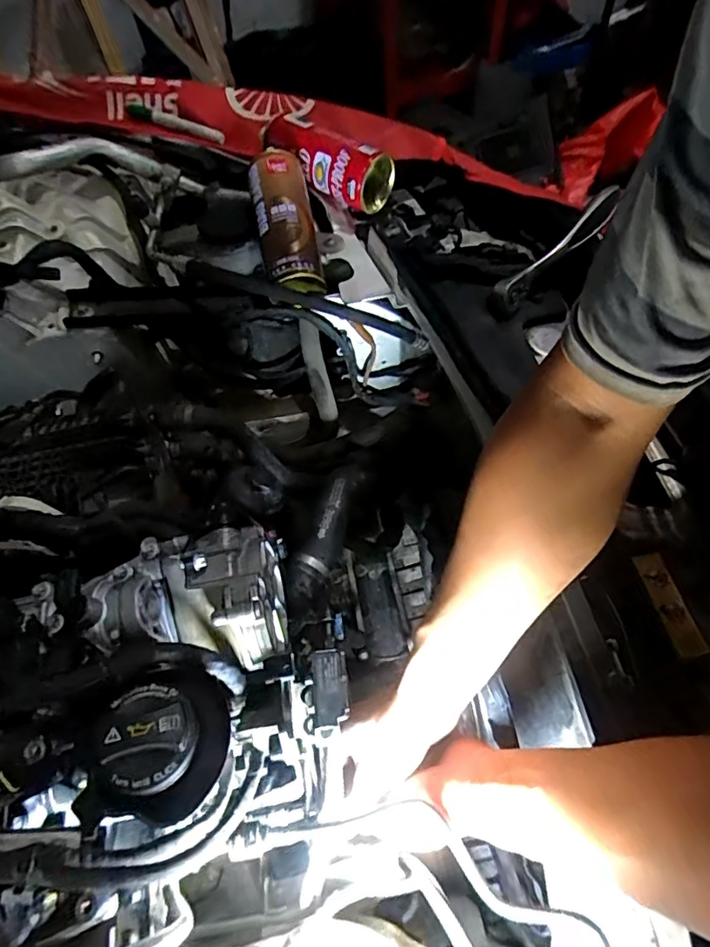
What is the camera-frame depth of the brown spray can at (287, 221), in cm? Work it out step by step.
Edges: (271, 148), (297, 291)
True size across the line of sight ≈ 16.4 cm
Apparent size = √((297 - 271)² + (291 - 148)²) = 145 px
Focal length ≈ 520 px
Distance from the camera = focal length · true size / apparent size = 520 · 16.4 / 145 = 58.8 cm
